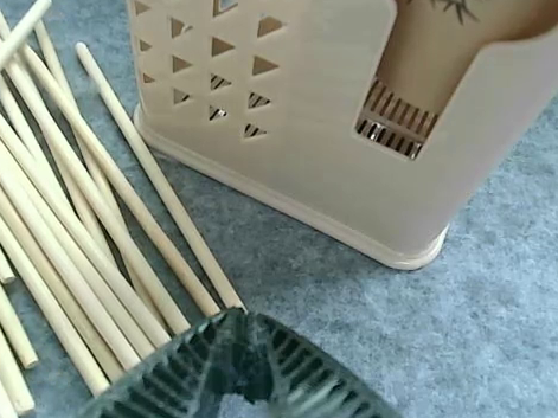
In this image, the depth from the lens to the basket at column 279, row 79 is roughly 174 mm.
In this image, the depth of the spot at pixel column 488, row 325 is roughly 208 mm.
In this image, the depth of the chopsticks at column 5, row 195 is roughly 197 mm.
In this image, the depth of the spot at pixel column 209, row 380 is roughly 98 mm.
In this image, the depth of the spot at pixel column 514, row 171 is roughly 259 mm.
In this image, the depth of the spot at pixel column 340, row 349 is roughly 192 mm.
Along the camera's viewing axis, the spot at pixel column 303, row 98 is 175 mm out.
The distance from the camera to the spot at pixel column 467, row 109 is 151 mm.
